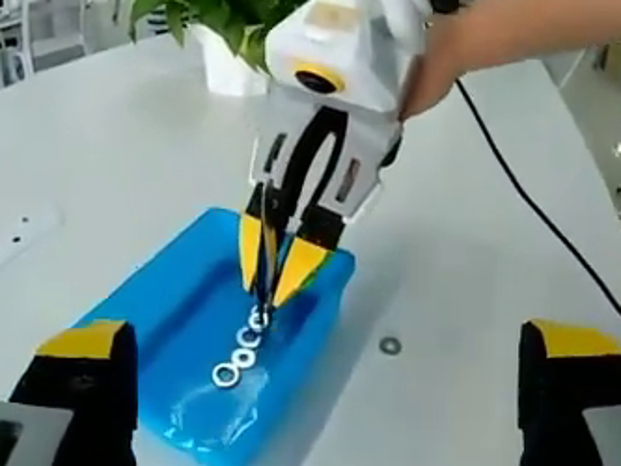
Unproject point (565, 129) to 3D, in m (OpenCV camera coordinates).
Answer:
(0.477, -0.170, 0.605)

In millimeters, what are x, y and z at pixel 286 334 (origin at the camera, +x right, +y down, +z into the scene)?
(-17, 73, 275)

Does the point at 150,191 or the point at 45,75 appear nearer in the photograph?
the point at 150,191

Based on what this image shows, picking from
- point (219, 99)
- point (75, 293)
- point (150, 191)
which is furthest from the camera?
point (219, 99)

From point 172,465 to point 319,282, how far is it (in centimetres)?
16.5

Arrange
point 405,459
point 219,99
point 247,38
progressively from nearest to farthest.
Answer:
point 405,459 < point 247,38 < point 219,99

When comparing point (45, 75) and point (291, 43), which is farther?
point (45, 75)

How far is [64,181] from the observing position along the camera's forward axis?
40.7 centimetres

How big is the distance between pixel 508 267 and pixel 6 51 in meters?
2.717

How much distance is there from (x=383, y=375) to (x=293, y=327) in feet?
0.238

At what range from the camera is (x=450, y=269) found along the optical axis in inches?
13.16

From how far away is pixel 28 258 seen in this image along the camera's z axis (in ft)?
1.004

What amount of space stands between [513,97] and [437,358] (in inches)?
27.26

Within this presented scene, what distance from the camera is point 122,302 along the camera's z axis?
0.234m

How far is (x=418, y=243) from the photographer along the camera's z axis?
0.361m

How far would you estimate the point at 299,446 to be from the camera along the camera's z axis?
21.1cm

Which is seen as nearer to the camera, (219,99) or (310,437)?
(310,437)

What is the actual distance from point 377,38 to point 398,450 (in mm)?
230

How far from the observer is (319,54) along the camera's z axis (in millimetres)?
167

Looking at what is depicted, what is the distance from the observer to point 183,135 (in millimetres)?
518

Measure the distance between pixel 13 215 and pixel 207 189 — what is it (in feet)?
0.761

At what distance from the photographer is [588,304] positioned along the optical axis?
0.288 metres

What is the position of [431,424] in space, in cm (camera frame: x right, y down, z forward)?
(7.3, 12.5, 22.1)
